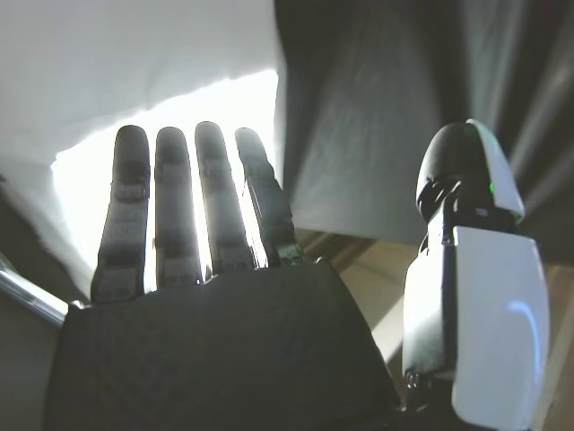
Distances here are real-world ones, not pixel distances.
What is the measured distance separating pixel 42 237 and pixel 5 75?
35.4cm

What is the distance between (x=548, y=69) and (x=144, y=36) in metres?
0.710

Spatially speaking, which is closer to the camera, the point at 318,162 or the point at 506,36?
the point at 506,36

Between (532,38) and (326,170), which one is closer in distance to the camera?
(532,38)

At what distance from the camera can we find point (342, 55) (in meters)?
0.679

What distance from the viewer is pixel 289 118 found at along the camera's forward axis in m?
0.879

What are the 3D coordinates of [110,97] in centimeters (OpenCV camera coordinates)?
(-28.6, -20.1, 44.0)

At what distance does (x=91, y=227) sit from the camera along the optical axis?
0.542 m

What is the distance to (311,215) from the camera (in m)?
1.159

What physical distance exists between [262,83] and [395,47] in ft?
1.005

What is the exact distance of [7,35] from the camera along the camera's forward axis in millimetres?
330

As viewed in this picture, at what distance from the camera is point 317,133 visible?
0.876 metres

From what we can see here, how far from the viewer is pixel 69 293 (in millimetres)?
678

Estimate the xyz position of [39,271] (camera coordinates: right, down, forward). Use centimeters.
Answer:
(-55.6, 10.7, 60.8)

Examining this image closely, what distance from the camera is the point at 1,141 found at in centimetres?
37.9

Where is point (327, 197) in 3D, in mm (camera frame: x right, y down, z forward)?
(138, -97, 1044)

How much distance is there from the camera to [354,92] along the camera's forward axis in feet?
2.400

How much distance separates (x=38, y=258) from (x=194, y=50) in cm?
54.8

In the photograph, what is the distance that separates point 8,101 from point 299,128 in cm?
68.3

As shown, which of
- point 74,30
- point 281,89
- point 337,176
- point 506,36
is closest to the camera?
point 74,30

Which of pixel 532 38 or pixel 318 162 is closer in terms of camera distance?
pixel 532 38

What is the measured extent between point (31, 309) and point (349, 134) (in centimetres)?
78.0

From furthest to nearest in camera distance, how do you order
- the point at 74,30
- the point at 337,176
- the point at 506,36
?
1. the point at 337,176
2. the point at 506,36
3. the point at 74,30
